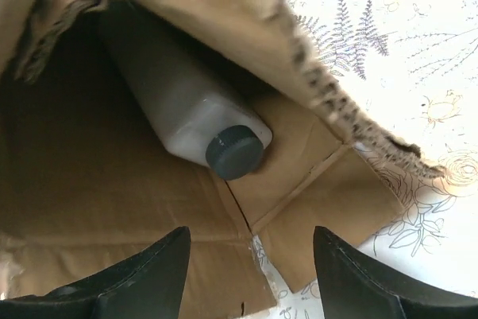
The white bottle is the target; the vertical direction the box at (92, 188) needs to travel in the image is up.
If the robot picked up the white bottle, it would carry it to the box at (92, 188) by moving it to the left in the frame.
